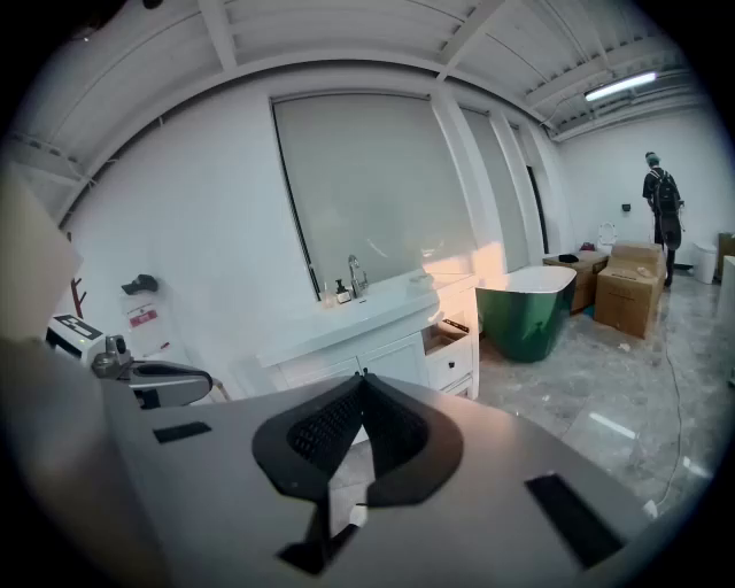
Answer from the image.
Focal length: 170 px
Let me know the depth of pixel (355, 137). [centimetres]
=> 116.2 centimetres
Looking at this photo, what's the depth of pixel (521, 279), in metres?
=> 1.019 metres
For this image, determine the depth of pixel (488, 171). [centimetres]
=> 153.9 centimetres
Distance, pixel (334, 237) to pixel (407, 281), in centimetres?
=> 59.9 centimetres
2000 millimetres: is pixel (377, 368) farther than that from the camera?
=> no
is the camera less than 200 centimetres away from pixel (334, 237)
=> yes
